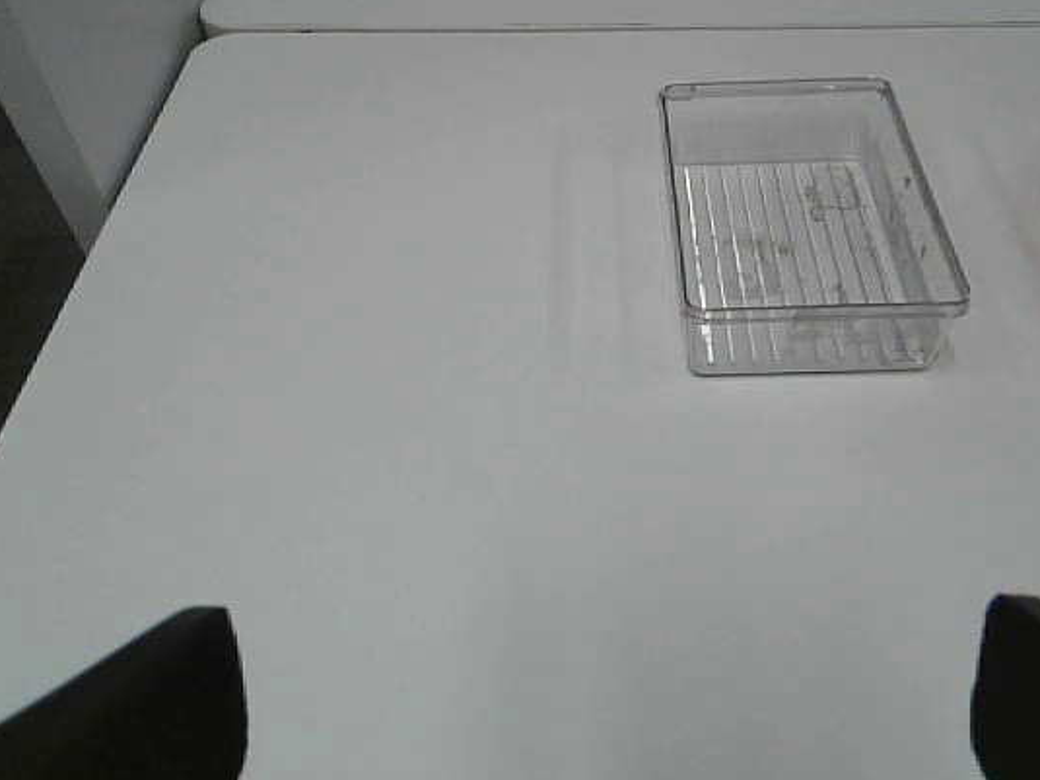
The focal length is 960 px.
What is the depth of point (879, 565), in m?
0.41
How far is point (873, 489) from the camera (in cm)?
43.1
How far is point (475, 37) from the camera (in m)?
0.68
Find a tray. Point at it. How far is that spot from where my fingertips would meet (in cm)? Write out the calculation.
Where the fingertips would meet: pixel (608, 668), depth ~ 12.1 cm
Tray: pixel (924, 209), depth ~ 48.9 cm
Ahead = object depth - fingertip depth = 48.9 - 12.1 = 36.8 cm
Right of the fingertips ~ 16.0 cm
Down from the fingertips ~ -13.7 cm
Distance = sqrt(ahead**2 + right**2 + down**2) = sqrt(36.8**2 + 16.0**2 + (-13.7)**2) = 42.4 cm
